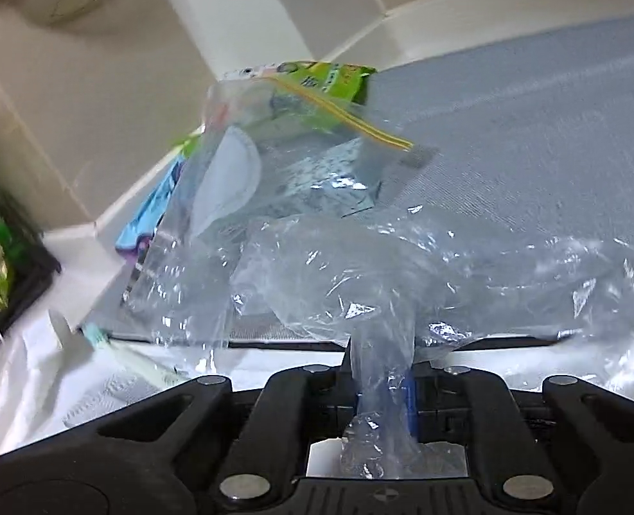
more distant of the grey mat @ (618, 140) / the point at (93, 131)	The point at (93, 131).
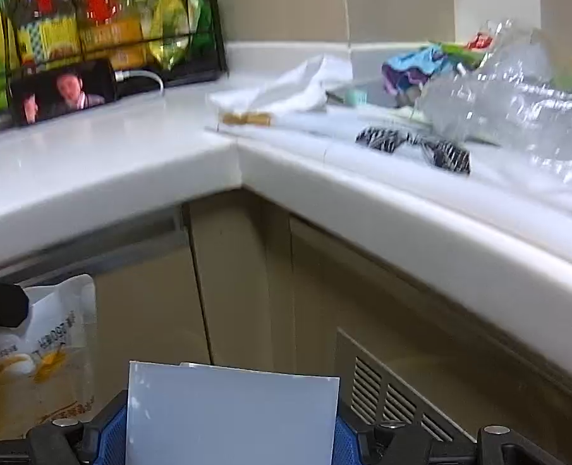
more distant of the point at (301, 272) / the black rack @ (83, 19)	The black rack @ (83, 19).
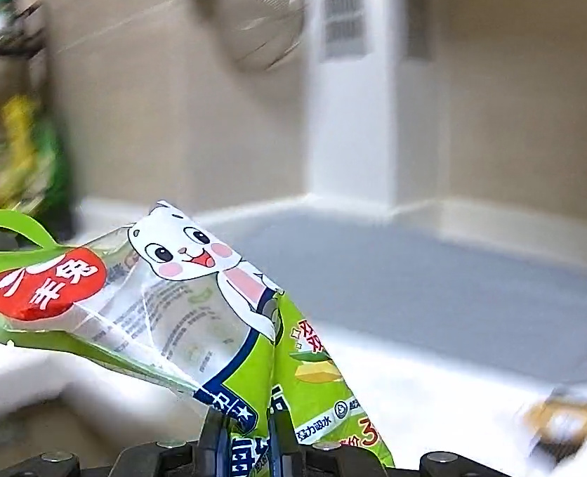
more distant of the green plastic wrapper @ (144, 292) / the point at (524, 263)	The point at (524, 263).
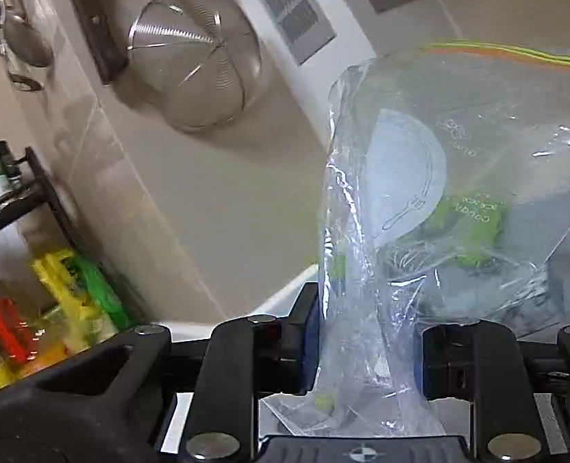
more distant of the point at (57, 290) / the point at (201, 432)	The point at (57, 290).
